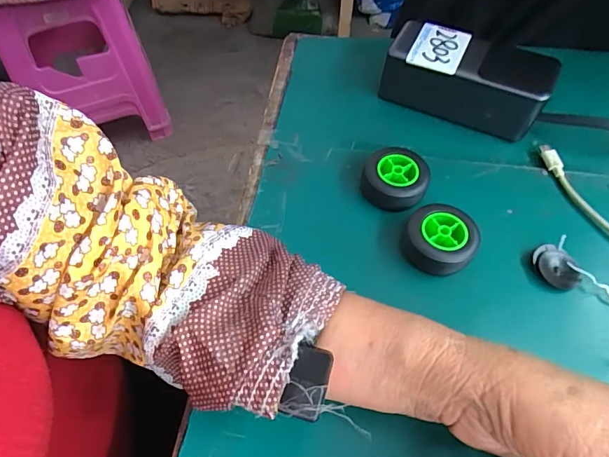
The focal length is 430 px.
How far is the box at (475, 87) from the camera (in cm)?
36.8
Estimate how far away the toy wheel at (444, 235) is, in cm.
30.4
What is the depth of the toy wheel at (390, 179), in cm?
33.1
